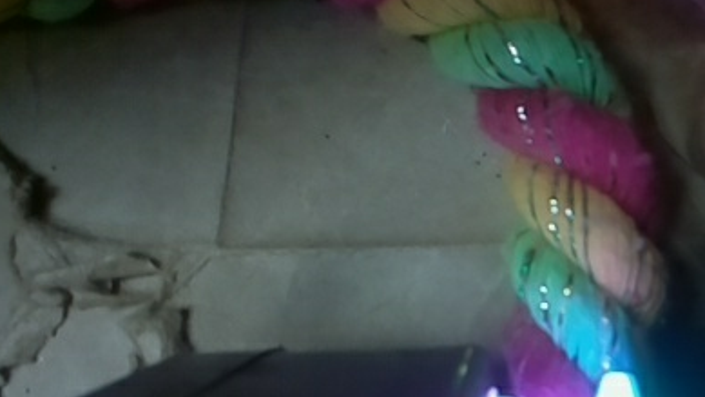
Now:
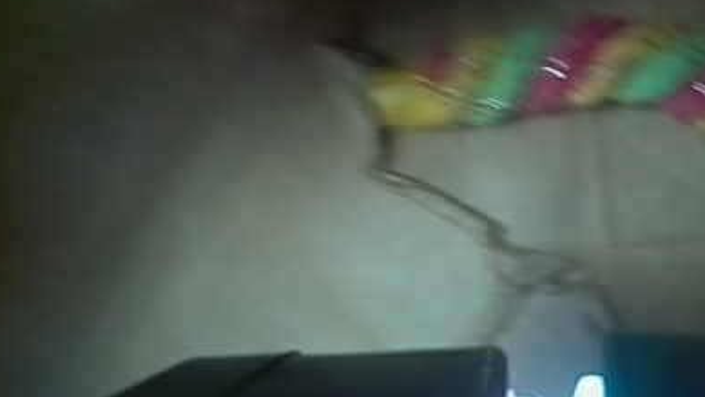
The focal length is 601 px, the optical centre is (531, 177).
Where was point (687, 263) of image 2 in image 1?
[332, 281]
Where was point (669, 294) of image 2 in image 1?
[293, 332]
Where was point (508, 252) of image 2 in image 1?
[46, 234]
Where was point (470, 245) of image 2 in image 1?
[4, 218]
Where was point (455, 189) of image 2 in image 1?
[4, 126]
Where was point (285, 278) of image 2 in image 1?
out of view
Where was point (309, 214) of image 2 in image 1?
out of view
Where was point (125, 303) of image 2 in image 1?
out of view
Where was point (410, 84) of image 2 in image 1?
out of view
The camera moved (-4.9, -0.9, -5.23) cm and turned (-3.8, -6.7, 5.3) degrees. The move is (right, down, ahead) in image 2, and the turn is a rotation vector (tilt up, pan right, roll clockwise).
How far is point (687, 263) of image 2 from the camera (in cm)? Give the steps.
In image 1: (332, 281)
Lens distortion: small
Without the rotation = (332, 281) rotated by (3.8, 6.7, -5.3) degrees = (417, 252)
Parallax in x = 417 − 687 = -270 px
Pixels from centre = 417 − 531 = -114 px
Depth = (focal length × move right − pixels from centre × move ahead) ÷ parallax = (601 × (-4.9) − (-114) × (-5.23)) ÷ (-270) = (-2944.9 − 596.22) ÷ (-270) = -3541.12 ÷ (-270) = 13.1 cm
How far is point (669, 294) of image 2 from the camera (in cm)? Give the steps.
In image 1: (293, 332)
Lens distortion: small
Without the rotation = (293, 332) rotated by (3.8, 6.7, -5.3) degrees = (386, 302)
Parallax in x = 386 − 669 = -283 px
Pixels from centre = 386 − 531 = -145 px
Depth = (focal length × move right − pixels from centre × move ahead) ÷ parallax = (601 × (-4.9) − (-145) × (-5.23)) ÷ (-283) = (-2944.9 − 758.35) ÷ (-283) = -3703.25 ÷ (-283) = 13.1 cm
